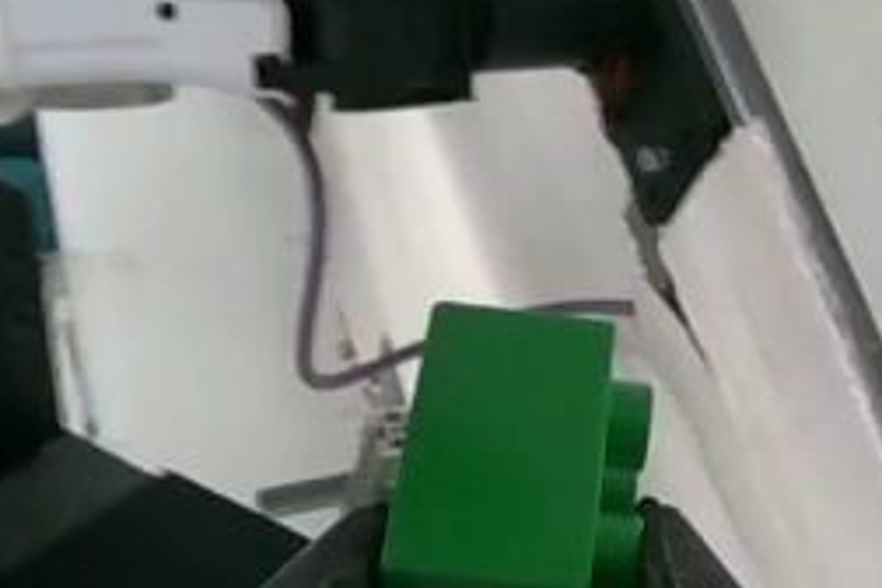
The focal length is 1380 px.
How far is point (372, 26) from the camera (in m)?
0.487
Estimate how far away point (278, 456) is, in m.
2.393
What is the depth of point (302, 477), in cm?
237.4
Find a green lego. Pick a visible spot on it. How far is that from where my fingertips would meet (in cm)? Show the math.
Where the fingertips would meet: pixel (513, 531), depth ≈ 14.9 cm
Green lego: pixel (516, 533), depth ≈ 13.0 cm
Ahead = object depth - fingertip depth = 13.0 - 14.9 = -1.9 cm
Right of the fingertips ≈ 0.1 cm
Down from the fingertips ≈ -0.2 cm
Total distance = √(ahead² + right² + down²) = √((-1.9)² + 0.1² + (-0.2)²) = 1.9 cm
